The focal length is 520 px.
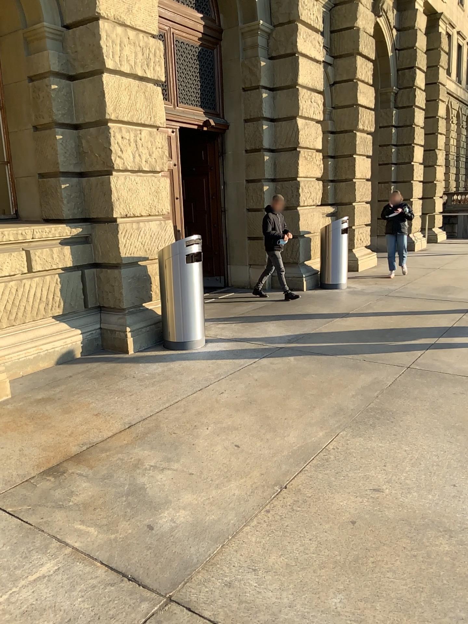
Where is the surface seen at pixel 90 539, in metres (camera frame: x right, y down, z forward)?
(-0.72, 1.18, 2.61)

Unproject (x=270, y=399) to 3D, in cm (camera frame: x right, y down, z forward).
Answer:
(31, 79, 433)

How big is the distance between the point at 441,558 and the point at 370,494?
0.55m

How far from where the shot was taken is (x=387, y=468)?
10.4 feet

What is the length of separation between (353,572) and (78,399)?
2932 mm

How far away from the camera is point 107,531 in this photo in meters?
2.66

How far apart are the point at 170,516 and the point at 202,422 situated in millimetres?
1198

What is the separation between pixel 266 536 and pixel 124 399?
220cm

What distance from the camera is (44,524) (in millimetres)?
2723

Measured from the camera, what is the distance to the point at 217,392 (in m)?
4.54

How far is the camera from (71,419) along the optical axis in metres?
4.08

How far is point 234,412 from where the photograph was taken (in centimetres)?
410

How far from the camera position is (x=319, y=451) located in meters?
3.42

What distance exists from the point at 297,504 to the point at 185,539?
2.12ft

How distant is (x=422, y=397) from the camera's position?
4.17 meters

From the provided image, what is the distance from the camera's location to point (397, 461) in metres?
3.25

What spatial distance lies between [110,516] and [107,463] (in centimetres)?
60

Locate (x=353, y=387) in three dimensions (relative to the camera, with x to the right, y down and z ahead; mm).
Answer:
(1046, 715, 4488)
